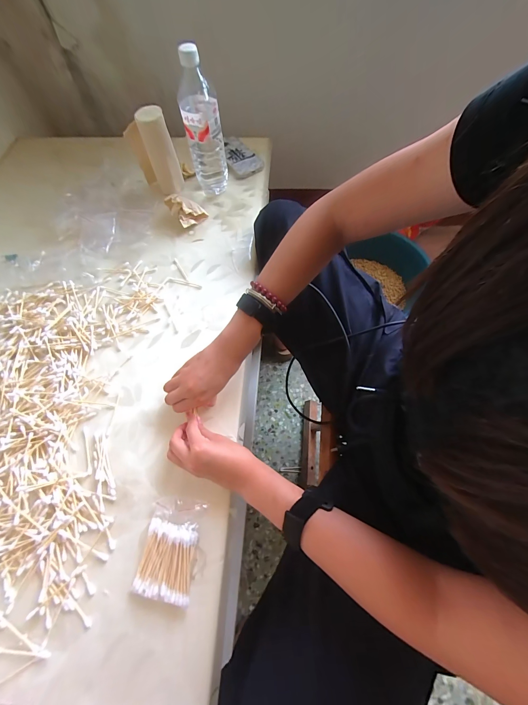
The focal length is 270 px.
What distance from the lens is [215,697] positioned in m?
0.28

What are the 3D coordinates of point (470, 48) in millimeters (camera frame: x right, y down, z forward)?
(434, -638, 570)

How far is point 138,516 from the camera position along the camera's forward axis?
14.01 inches

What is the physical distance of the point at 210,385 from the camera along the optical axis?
36.6cm

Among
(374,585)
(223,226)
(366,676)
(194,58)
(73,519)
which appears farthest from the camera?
(223,226)

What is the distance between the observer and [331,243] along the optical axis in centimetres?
32.5

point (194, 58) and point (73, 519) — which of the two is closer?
point (73, 519)

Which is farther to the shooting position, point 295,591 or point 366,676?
point 295,591

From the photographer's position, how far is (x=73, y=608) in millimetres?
315

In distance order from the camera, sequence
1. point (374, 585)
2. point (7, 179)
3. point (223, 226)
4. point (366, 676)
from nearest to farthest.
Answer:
point (374, 585)
point (366, 676)
point (223, 226)
point (7, 179)

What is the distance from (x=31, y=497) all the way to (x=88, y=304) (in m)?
0.31

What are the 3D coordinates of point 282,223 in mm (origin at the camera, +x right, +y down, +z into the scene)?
(33, -232, 487)

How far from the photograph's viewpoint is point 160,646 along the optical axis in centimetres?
29.5

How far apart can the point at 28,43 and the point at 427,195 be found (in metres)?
1.03

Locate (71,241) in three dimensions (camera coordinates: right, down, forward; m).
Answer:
(-0.393, -0.226, 0.553)

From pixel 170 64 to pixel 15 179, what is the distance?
43.3 centimetres

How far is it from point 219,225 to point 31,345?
1.307ft

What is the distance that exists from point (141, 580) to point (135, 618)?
0.04 metres

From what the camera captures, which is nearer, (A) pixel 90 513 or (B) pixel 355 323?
(A) pixel 90 513

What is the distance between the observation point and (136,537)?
1.133ft

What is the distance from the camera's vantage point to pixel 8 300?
19.13 inches

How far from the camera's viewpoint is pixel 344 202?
304 millimetres

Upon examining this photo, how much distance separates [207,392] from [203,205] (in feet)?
1.40
